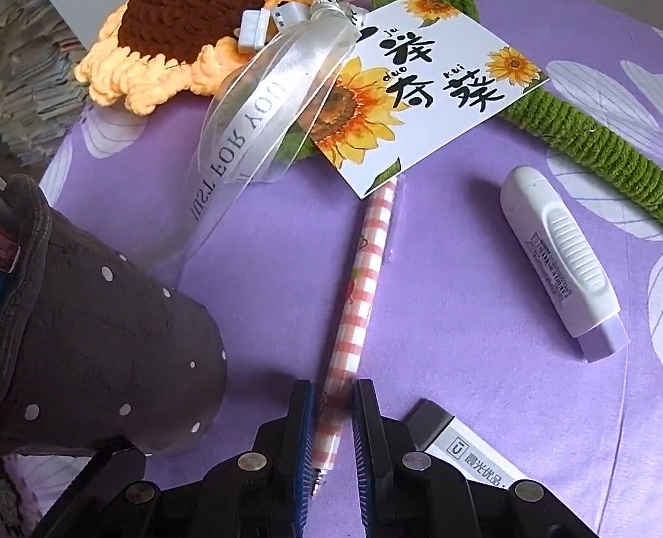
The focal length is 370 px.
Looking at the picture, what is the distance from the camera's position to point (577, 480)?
3.76 inches

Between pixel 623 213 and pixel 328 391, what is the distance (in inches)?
6.09

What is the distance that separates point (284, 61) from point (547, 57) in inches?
6.84

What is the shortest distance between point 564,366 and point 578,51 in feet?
0.699

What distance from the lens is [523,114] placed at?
0.456 ft

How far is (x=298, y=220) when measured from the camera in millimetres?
156

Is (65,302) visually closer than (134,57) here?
Yes

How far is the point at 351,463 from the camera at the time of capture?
0.115m

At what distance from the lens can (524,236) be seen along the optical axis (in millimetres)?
128

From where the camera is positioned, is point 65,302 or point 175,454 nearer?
point 65,302

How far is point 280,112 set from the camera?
128mm

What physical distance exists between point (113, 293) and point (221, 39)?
0.168m

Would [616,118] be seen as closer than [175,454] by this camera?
No

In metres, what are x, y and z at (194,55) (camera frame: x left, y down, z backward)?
(0.079, -0.125, -0.178)

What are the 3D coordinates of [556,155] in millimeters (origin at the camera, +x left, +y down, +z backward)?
(-108, -57, -148)

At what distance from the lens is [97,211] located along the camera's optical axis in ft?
0.620

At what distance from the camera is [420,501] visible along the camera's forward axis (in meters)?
0.067

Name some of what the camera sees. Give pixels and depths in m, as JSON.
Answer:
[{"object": "crochet stem", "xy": [613, 150], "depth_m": 0.121}, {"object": "sunflower card", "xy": [427, 84], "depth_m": 0.142}, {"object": "pink-checked pen", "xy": [358, 299], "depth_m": 0.132}, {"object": "white marker", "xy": [560, 257], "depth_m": 0.108}]
